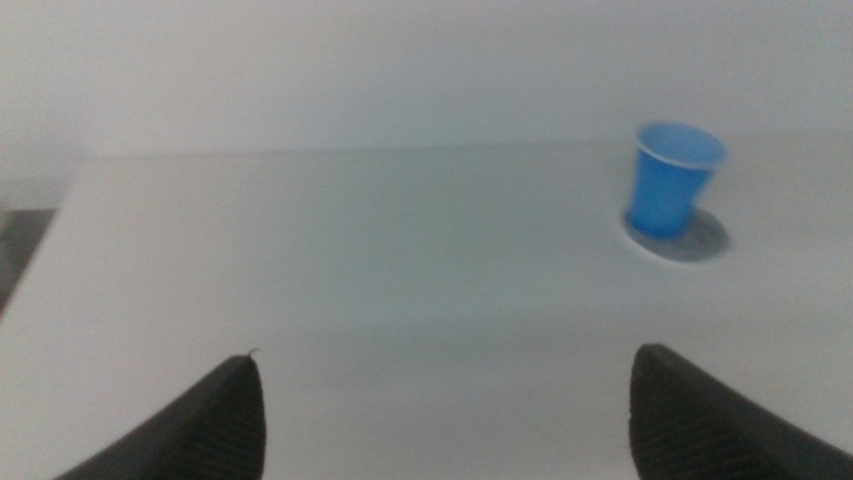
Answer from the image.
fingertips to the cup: 43.1 centimeters
